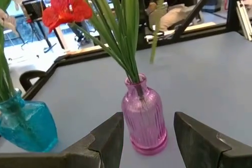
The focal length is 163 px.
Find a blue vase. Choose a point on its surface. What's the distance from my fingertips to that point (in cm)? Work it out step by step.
Where the fingertips would meet: pixel (149, 120), depth ~ 11.0 cm
Blue vase: pixel (22, 123), depth ~ 26.3 cm
Ahead = object depth - fingertip depth = 26.3 - 11.0 = 15.3 cm
Right of the fingertips ~ -19.3 cm
Down from the fingertips ~ 3.2 cm
Total distance = sqrt(ahead**2 + right**2 + down**2) = sqrt(15.3**2 + (-19.3)**2 + 3.2**2) = 24.8 cm
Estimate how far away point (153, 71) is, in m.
0.50
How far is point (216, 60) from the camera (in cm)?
47.8
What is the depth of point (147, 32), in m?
0.66
